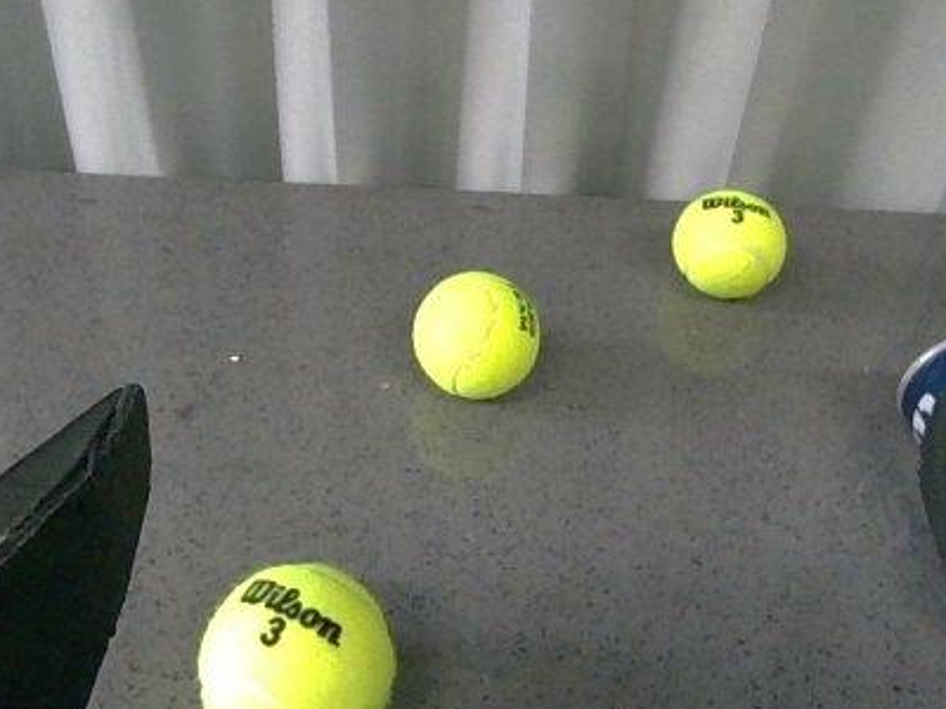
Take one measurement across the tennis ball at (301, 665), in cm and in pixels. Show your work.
Real size ~ 6.5 cm
Edge pixels: (201, 691), (392, 643)
Apparent size = sqrt((392 - 201)**2 + (691 - 643)**2) = 197 px
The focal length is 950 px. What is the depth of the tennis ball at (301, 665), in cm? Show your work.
Distance = focal length * real size / apparent size = 950 * 6.5 / 197 = 31.3 cm
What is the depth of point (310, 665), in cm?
30.7
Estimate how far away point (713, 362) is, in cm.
54.6
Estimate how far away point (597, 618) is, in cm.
39.2
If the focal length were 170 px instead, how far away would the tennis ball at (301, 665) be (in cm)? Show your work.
Distance = focal length * real size / apparent size = 170 * 6.5 / 197 = 5.6 cm
